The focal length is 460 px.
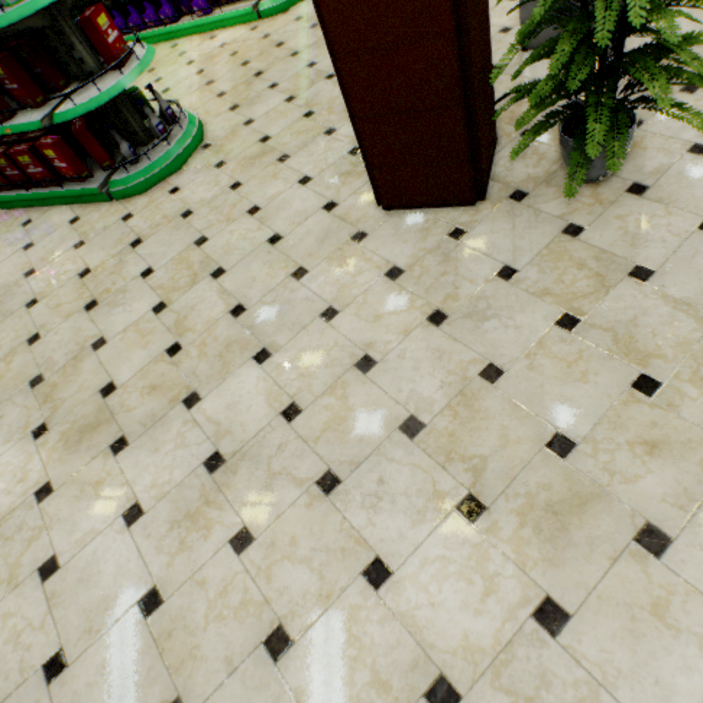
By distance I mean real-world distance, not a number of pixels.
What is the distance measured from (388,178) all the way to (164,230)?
190 centimetres

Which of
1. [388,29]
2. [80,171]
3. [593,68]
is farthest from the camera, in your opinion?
[80,171]

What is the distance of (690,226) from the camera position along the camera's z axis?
221cm

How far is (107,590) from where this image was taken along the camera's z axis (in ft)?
6.80

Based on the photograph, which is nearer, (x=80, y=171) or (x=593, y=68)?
(x=593, y=68)

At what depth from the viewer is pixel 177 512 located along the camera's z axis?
7.20ft

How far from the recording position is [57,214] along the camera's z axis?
4.43m

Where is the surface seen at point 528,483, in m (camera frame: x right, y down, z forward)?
(0.70, 0.52, 1.76)

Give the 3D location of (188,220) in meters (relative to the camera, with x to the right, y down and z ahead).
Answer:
(-1.24, -1.00, 3.68)

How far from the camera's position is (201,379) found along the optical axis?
8.68 ft

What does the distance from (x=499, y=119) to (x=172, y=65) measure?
15.1ft

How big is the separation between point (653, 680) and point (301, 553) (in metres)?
1.26

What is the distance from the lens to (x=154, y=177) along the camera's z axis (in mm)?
4128

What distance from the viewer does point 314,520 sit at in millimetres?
1957

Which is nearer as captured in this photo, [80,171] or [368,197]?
[368,197]

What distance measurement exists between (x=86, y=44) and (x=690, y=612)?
509cm

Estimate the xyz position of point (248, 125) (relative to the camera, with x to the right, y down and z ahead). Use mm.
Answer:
(-925, -2060, 4346)

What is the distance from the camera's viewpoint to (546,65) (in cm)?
344

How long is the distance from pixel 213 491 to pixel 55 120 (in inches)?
128

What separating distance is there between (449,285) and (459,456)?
0.98 m

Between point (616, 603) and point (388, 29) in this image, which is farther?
point (388, 29)

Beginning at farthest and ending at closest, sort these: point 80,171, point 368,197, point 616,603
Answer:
1. point 80,171
2. point 368,197
3. point 616,603

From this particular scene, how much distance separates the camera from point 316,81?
445 centimetres
